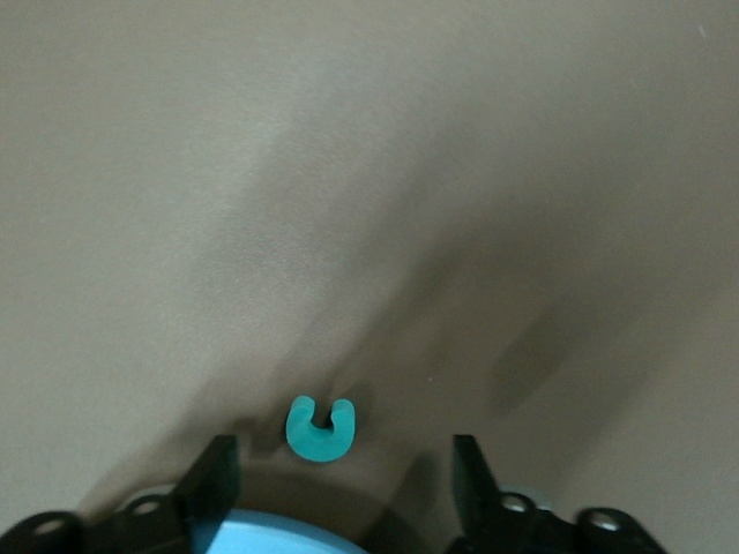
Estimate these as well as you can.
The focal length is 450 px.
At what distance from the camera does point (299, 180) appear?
15.1 cm or so.
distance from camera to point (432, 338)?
It's 16.0 cm away.
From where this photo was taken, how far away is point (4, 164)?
About 14.9 cm from the camera.
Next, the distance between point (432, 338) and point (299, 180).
I get 7.2 cm.
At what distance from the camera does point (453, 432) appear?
Somewhere near 16.6 cm.
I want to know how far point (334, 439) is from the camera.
It's roughly 15.8 cm from the lens.
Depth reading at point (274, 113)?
Close to 14.8 cm.
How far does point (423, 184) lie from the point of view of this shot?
About 15.2 cm.
